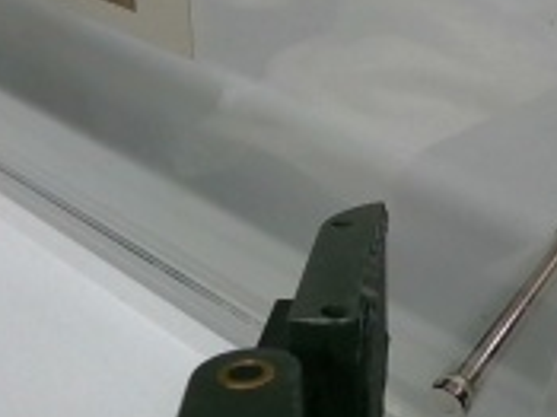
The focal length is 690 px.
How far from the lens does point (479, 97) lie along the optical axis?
0.609ft

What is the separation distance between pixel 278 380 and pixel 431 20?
0.517ft

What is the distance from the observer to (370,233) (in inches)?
3.75

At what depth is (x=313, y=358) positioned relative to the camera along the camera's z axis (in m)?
0.075

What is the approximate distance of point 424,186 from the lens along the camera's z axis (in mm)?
182

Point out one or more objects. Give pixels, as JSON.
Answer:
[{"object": "standoff pin", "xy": [517, 319]}]

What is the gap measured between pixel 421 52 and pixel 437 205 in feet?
0.160

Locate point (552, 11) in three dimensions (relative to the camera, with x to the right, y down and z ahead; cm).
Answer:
(7.9, -5.7, 18.9)

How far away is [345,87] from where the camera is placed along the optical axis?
0.205m

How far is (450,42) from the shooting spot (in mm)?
196

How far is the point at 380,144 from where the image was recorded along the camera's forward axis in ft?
0.631

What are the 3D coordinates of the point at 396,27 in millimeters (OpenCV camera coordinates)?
(35, -54, 205)

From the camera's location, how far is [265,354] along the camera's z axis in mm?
74
